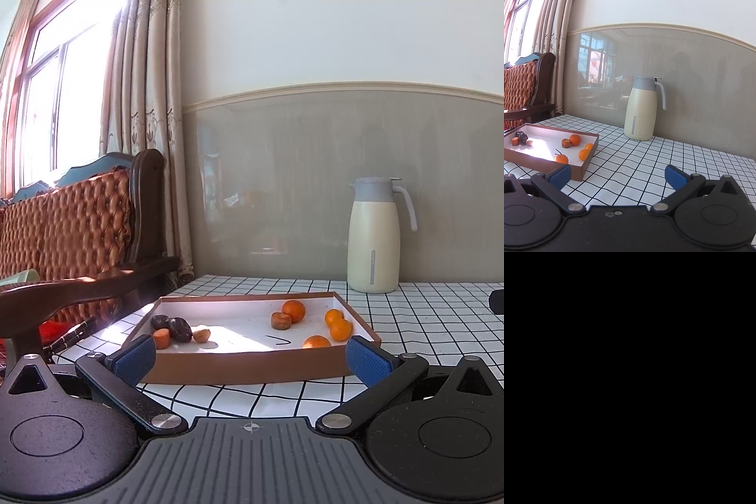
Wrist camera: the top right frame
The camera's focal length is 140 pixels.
Looking through the camera, the checked tablecloth at (642,166) is about 42.7 cm away.
A straight line from the spot at pixel (589,158) to the spot at pixel (572,146) would be 12.7 cm long.
From the lens, the spot at pixel (572,146) is about 47.2 cm away.
